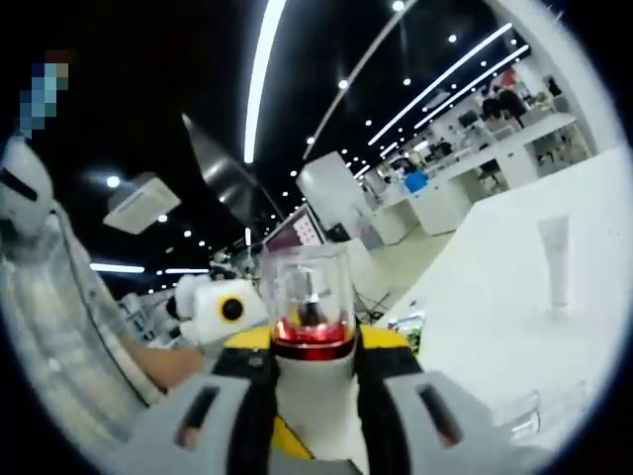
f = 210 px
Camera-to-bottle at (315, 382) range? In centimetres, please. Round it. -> 8 cm
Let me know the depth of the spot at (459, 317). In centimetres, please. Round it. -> 36 cm
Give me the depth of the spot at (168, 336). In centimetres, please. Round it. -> 352 cm
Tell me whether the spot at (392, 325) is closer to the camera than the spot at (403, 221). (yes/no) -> yes
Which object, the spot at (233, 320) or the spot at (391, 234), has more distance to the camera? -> the spot at (391, 234)
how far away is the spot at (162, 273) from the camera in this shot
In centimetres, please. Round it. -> 464 cm
